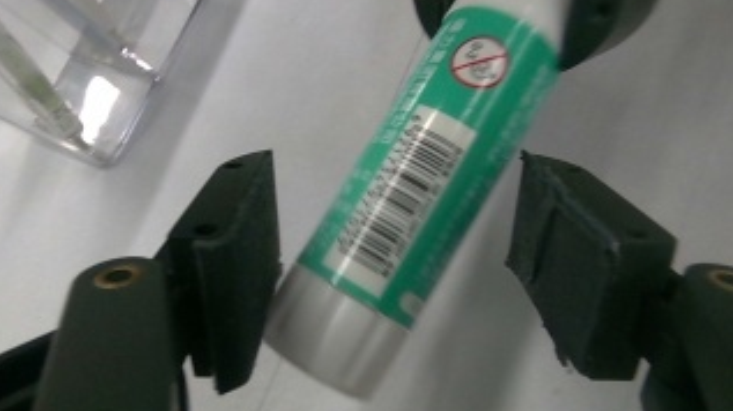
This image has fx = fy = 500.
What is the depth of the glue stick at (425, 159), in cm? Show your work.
Actual size ≈ 2.3 cm
Edge pixels: (378, 132), (486, 195)
Size in the image = sqrt((486 - 378)^2 + (195 - 132)^2) = 125 px
Depth = focal length * actual size / size in the image = 500 * 2.3 / 125 = 9.2 cm
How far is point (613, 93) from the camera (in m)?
0.146
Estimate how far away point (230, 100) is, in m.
0.190
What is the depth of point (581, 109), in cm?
14.7
